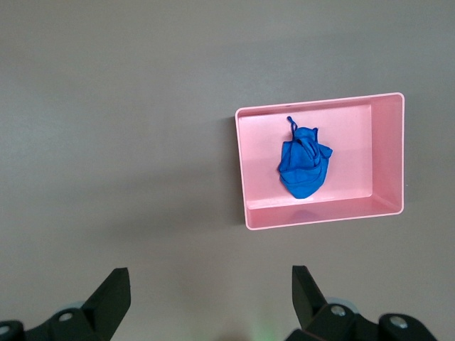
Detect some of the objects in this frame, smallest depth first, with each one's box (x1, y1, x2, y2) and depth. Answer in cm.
- blue cloth pouch: [278, 117, 333, 199], 60.6 cm
- pink plastic bin: [235, 93, 405, 230], 62.1 cm

